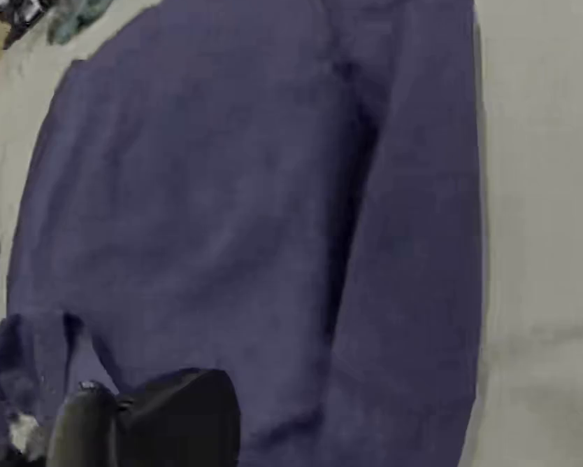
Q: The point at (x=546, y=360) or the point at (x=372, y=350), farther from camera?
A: point at (x=372, y=350)
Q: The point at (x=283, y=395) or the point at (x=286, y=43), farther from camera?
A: point at (x=286, y=43)
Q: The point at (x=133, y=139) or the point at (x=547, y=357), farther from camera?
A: point at (x=133, y=139)
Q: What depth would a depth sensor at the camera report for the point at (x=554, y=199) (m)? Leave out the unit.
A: 0.154
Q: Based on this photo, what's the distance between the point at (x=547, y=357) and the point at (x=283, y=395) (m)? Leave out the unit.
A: 0.124
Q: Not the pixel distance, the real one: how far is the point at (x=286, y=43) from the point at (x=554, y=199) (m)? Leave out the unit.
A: 0.226
